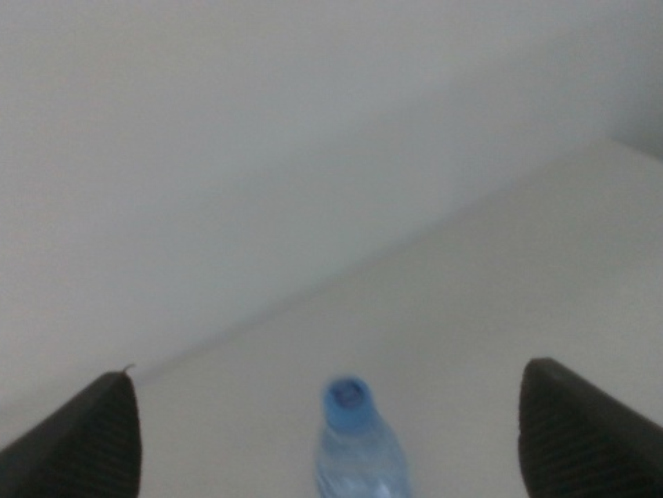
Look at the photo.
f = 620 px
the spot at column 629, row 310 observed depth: 60.9 cm
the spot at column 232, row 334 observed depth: 65.9 cm
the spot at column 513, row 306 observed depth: 63.5 cm
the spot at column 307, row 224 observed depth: 67.1 cm
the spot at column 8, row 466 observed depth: 8.1 cm
